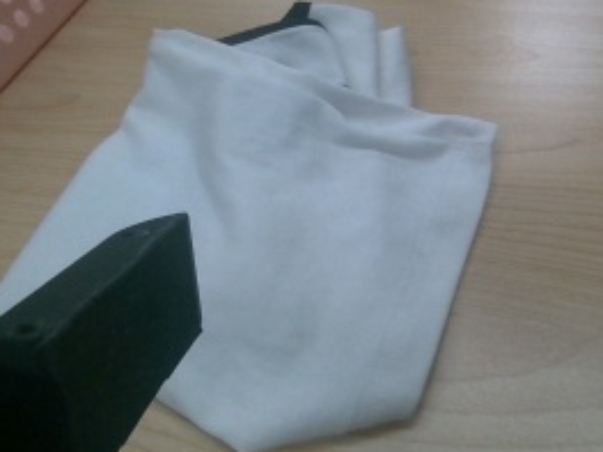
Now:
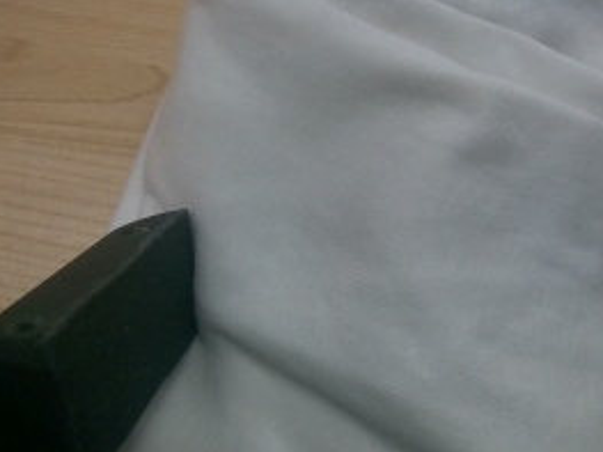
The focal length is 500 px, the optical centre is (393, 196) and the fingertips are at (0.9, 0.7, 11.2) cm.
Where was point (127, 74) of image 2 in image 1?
[121, 103]
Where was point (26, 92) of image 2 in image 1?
[77, 116]
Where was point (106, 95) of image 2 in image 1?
[112, 113]
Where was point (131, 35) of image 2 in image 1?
[126, 87]
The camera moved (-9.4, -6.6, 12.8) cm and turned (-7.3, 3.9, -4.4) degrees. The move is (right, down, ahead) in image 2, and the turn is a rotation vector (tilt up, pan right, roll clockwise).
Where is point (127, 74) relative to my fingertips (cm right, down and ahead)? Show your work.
In image 1: (121, 103)
Lens distortion: small
Corrected for the turn = (121, 103) rotated by (7.3, -3.9, 4.4) degrees = (75, 6)
Disparity in y = 6 - 74 = -68 px
Pixels from centre = 6 - 196 = -190 px
Depth = (focal length * move down - pixels from centre * move ahead) / disparity = (500 * (-6.6) - (-190) * 12.8) / (-68) = (-3300 - (-2432)) / (-68) = -868 / (-68) = 12.8 cm
Right of the camera = (x - centre x) * depth / focal length = (127 - 393) * 12.8 / 500 = -6.8 cm
Down from the camera = (y - centre y) * depth / focal length = (74 - 196) * 12.8 / 500 = -3.1 cm
Offset = (right, down, depth) - fingertips = (-6.8, -3.1, 12.8) - (0.9, 0.7, 11.2) = (-7.7, -3.8, 1.6) cm
Is that point where the fingertips would close? no
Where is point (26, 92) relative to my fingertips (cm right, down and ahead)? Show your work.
In image 1: (77, 116)
Lens distortion: small
Corrected for the turn = (77, 116) rotated by (7.3, -3.9, 4.4) degrees = (26, 16)
Disparity in y = 16 - 92 = -76 px
Pixels from centre = 16 - 196 = -180 px
Depth = (focal length * move down - pixels from centre * move ahead) / disparity = (500 * (-6.6) - (-180) * 12.8) / (-76) = (-3300 - (-2304)) / (-76) = -996 / (-76) = 13.1 cm
Right of the camera = (x - centre x) * depth / focal length = (26 - 393) * 13.1 / 500 = -9.6 cm
Down from the camera = (y - centre y) * depth / focal length = (92 - 196) * 13.1 / 500 = -2.7 cm
Offset = (right, down, depth) - fingertips = (-9.6, -2.7, 13.1) - (0.9, 0.7, 11.2) = (-10.5, -3.4, 1.9) cm
Is that point where the fingertips would close? no
